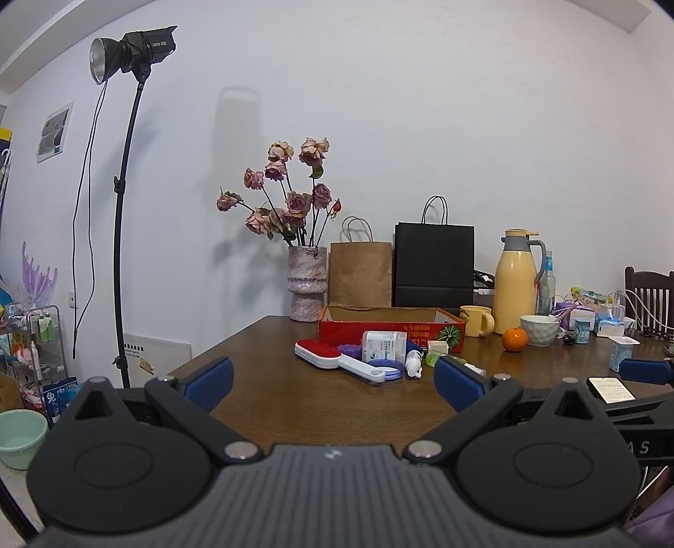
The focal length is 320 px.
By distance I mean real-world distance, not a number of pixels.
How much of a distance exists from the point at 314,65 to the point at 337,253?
0.788 m

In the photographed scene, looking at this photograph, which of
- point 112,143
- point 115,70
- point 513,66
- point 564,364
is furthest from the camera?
point 112,143

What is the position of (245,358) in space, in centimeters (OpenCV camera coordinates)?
(-18.2, 15.6, 60.6)

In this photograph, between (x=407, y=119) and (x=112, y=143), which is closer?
(x=407, y=119)

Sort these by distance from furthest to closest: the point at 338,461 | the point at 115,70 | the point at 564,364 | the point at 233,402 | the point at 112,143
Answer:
the point at 112,143
the point at 115,70
the point at 564,364
the point at 233,402
the point at 338,461

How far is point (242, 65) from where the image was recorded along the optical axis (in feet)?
3.550

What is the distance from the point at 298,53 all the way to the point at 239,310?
3.549ft

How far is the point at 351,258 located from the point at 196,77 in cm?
109.2

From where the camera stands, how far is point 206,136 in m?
1.115

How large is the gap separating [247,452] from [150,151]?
149.2 centimetres

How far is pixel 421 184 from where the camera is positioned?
1.043 metres

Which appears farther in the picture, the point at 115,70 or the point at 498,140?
the point at 498,140

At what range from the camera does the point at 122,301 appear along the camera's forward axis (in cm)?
120.0

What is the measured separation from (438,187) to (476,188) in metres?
0.144

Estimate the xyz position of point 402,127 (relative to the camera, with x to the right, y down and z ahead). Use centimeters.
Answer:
(24.6, -56.0, 103.6)

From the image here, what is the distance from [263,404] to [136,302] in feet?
3.629

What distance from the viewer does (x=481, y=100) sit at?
99.4cm

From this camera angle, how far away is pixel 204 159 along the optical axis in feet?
3.678

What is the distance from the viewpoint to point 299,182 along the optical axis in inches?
42.64

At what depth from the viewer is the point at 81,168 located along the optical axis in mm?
1197

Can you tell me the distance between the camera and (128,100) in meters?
1.147

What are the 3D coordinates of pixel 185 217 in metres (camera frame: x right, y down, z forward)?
(-0.600, -0.254, 1.143)
